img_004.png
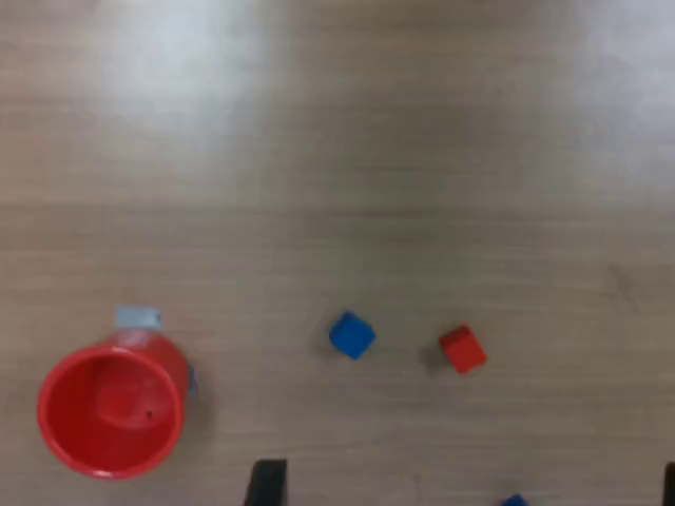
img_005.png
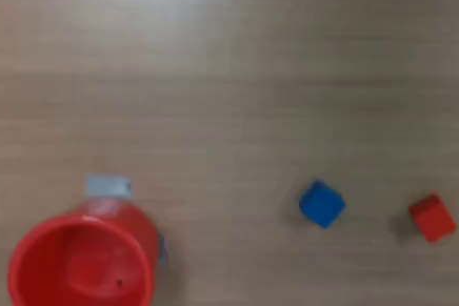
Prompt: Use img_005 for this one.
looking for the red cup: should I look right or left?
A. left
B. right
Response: A

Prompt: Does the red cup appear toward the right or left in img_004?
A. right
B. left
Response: B

